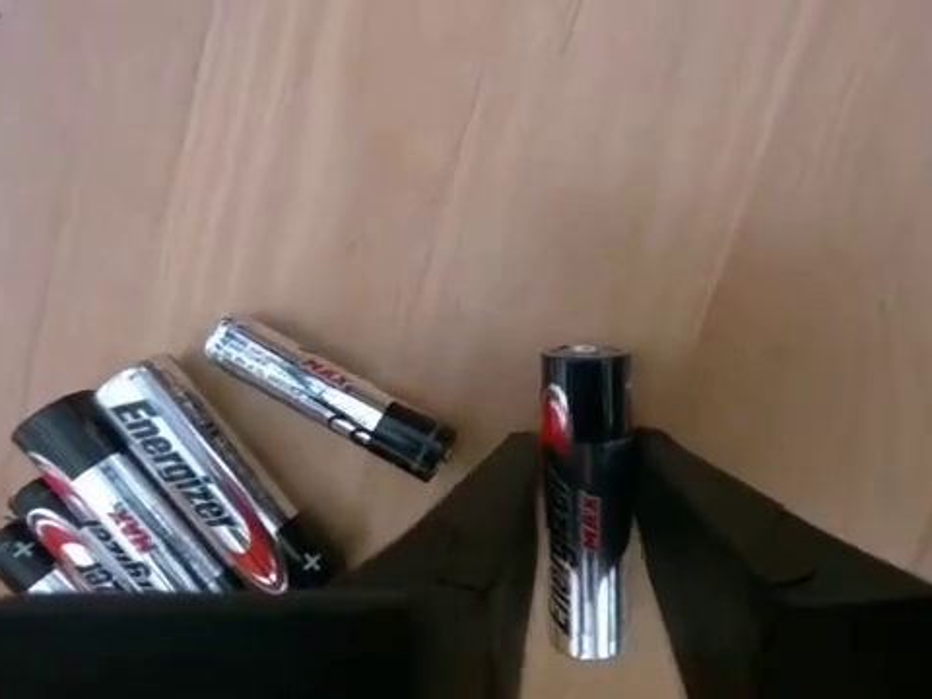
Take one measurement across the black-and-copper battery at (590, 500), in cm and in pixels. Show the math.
Physical size ≈ 4.9 cm
Endpoints: (583, 347), (598, 659)
Size in the image = sqrt((598 - 583)^2 + (659 - 347)^2) = 312 px
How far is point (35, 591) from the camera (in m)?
0.105
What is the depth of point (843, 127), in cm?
8.8
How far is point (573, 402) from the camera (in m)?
0.091
